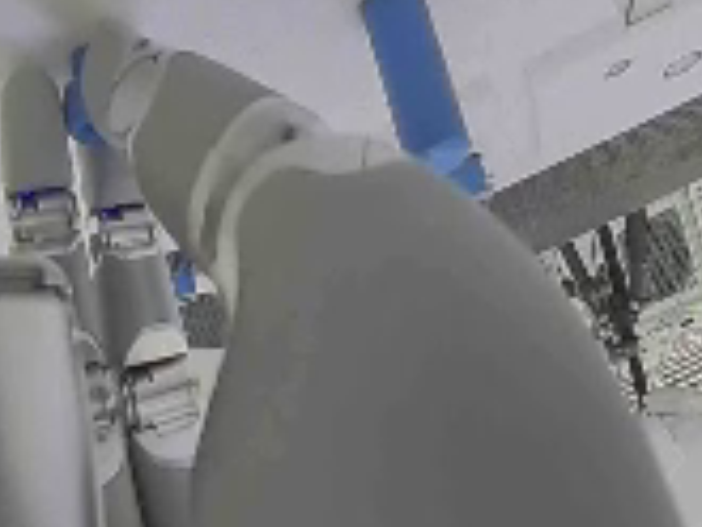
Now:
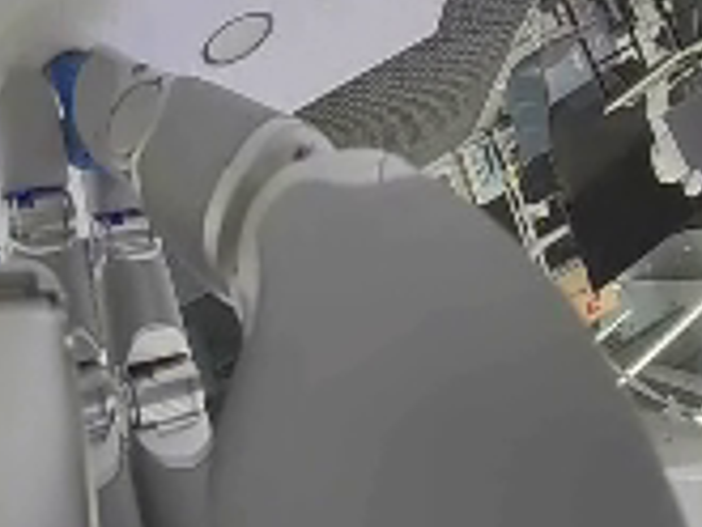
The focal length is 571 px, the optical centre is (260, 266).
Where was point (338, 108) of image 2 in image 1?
[678, 114]
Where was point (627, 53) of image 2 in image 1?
out of view
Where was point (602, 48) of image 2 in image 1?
out of view
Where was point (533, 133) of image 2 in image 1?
out of view
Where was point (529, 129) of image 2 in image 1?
out of view
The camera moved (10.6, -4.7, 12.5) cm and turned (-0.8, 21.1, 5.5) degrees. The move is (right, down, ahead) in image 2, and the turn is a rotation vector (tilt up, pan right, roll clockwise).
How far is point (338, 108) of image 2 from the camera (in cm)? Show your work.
Same point in image 1: (678, 114)
Lens distortion: too large to triangulate
Depth ≈ 29.2 cm
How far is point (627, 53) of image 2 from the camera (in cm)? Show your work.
Same point in image 1: out of view, so can't triangulate
Depth ≈ 203.2 cm
